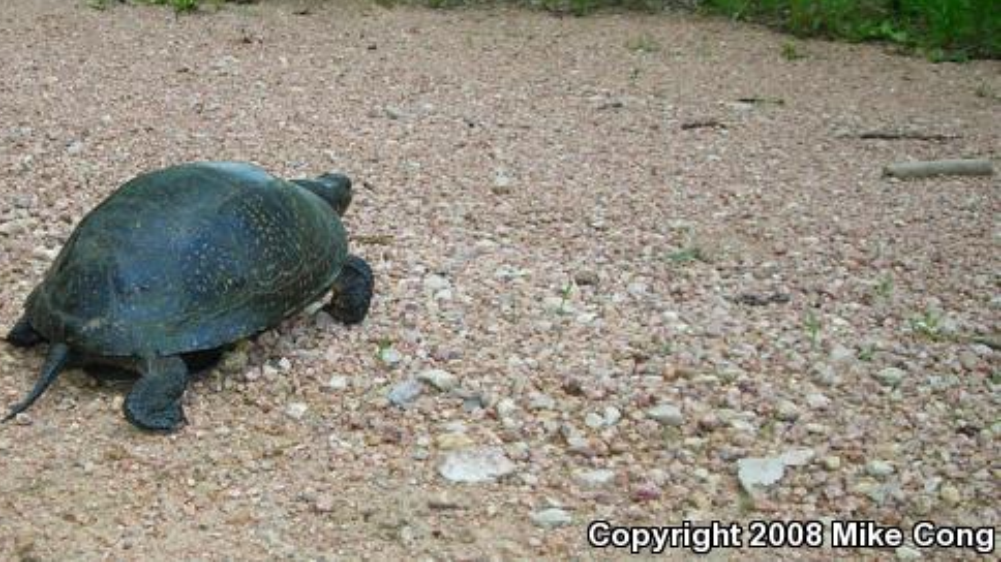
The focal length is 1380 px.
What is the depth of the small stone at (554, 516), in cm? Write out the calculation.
Opposite edges: (531, 517), (572, 517)
Physical size ~ 7.4 cm
Size in the image = 572 - 531 = 41 px
Distance from the camera = focal length * physical size / size in the image = 1380 * 7.4 / 41 = 249.1 cm
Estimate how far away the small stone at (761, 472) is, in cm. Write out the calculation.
Opposite edges: (736, 472), (785, 472)
Physical size ~ 9.2 cm
Size in the image = 785 - 736 = 49 px
Distance from the camera = focal length * physical size / size in the image = 1380 * 9.2 / 49 = 259.1 cm
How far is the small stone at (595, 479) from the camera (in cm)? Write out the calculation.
Opposite edges: (574, 478), (615, 476)
Physical size ~ 7.8 cm
Size in the image = sqrt((615 - 574)**2 + (478 - 476)**2) = 41 px
Distance from the camera = focal length * physical size / size in the image = 1380 * 7.8 / 41 = 262.5 cm
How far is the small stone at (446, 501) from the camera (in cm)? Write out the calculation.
Opposite edges: (426, 502), (464, 501)
Physical size ~ 7.0 cm
Size in the image = sqrt((464 - 426)**2 + (502 - 501)**2) = 38 px
Distance from the camera = focal length * physical size / size in the image = 1380 * 7.0 / 38 = 254.2 cm
